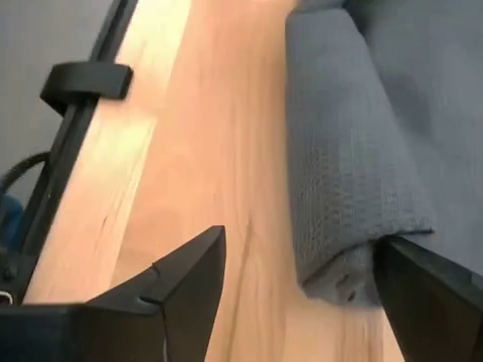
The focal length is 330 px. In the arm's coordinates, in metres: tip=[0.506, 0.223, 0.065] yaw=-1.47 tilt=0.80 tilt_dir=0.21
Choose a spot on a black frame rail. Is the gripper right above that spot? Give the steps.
Black frame rail: pixel (88, 74)
Spot straight below the gripper: (302, 272)
Gap right in the image: about -0.136 m
Gap up in the image: about 0.126 m
Image right, in the arm's axes = (cos(yaw), sin(yaw)) = (cos(-1.47), sin(-1.47)) = (0.101, -0.995)
Image up, in the arm's axes = (-sin(yaw), cos(yaw)) = (0.995, 0.101)
Move = gap right * image right + gap up * image up = -0.136 * (0.101, -0.995) + 0.126 * (0.995, 0.101) = (0.112, 0.148) m
Goal = tip + move = (0.506, 0.223) + (0.112, 0.148) = (0.618, 0.371) m
Length of the move = sqrt(0.112^2 + 0.148^2) = 0.186 m
Lined up (within 0.02 m)? 0.186 >= 0.02, so no
